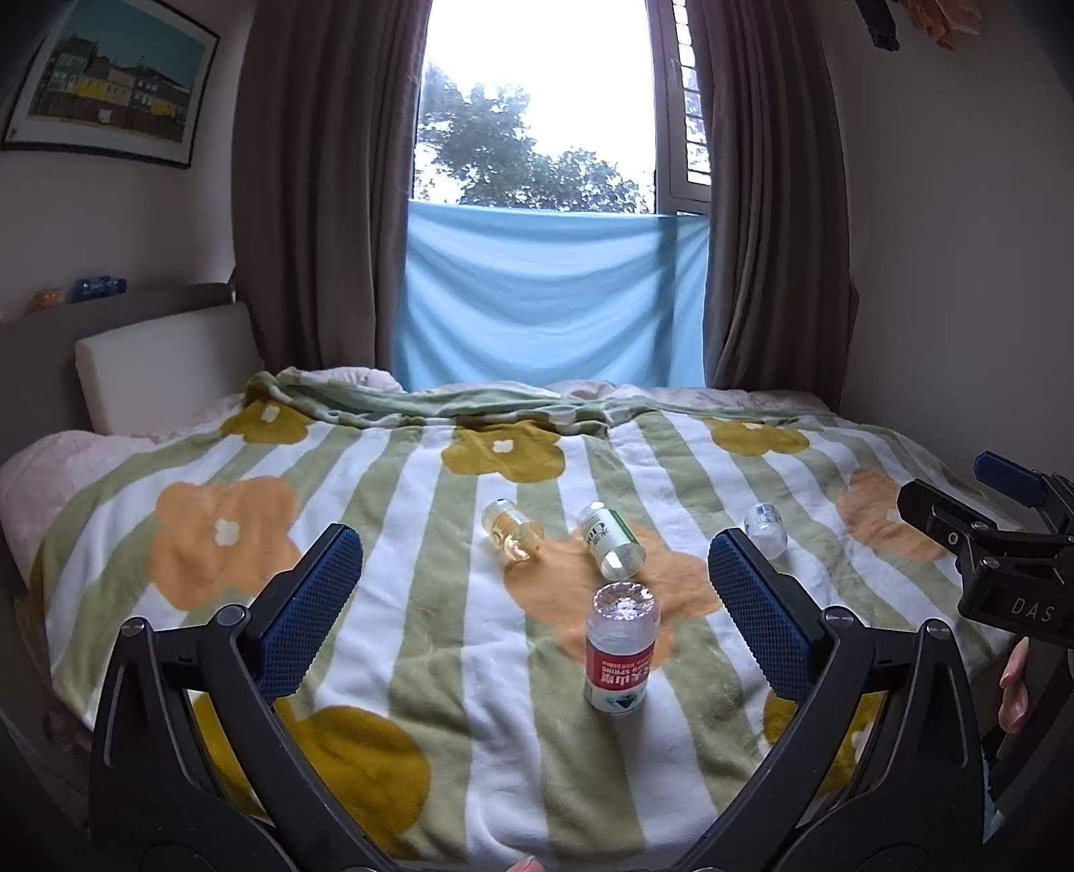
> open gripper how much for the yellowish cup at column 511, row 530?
6.2 cm.
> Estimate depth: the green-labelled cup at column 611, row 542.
54.3 cm.
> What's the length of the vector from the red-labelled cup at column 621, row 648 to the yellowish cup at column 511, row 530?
28.8 cm.
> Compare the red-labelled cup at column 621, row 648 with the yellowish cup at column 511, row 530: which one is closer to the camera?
The red-labelled cup.
